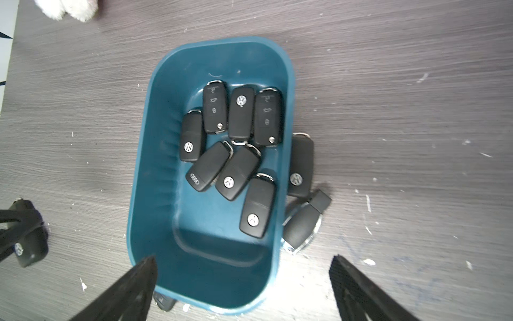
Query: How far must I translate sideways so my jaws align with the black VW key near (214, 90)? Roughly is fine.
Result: 5 centimeters to the left.
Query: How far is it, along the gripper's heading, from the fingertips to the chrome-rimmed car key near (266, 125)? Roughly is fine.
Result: 15 centimeters.
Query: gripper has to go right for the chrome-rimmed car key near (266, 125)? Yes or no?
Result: Yes.
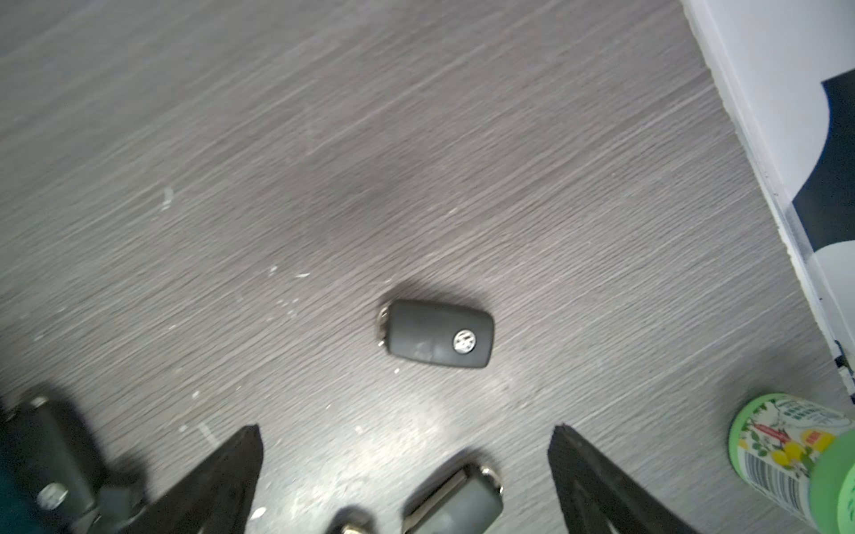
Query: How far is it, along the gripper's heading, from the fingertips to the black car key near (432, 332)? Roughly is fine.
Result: 8 centimeters.
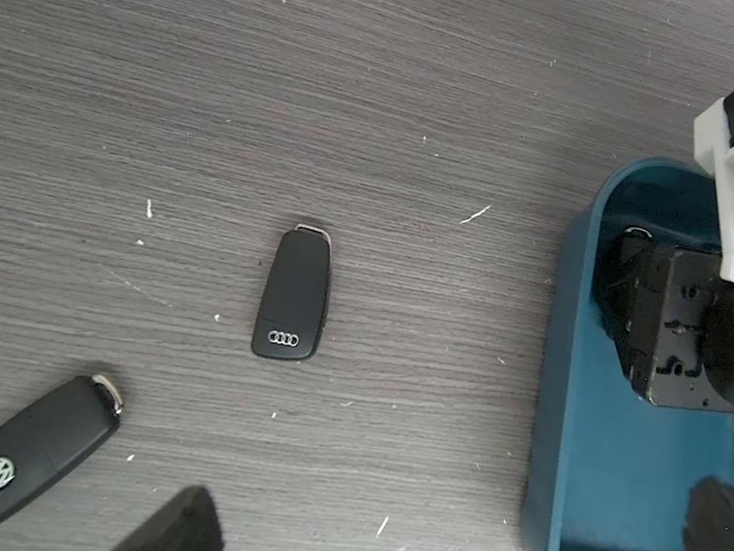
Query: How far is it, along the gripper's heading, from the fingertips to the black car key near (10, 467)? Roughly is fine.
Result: 10 centimeters.
